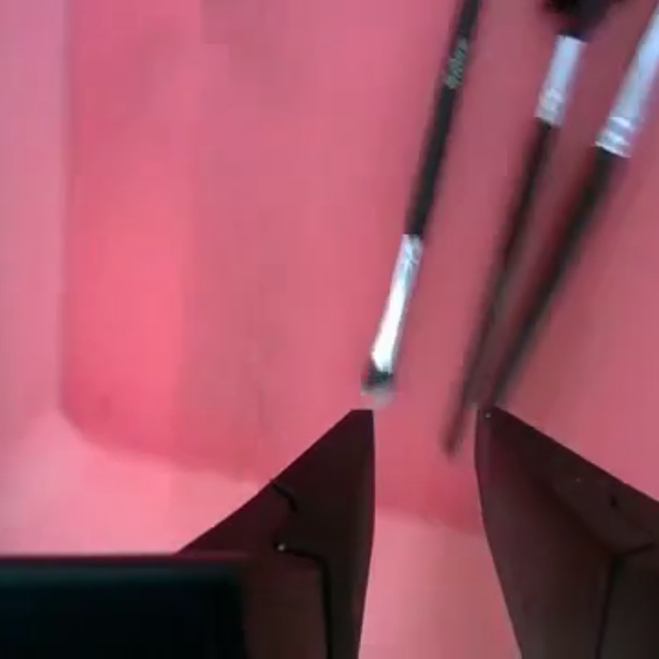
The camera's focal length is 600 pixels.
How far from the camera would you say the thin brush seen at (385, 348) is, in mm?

about 183 mm

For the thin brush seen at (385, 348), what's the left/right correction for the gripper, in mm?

left: 8 mm

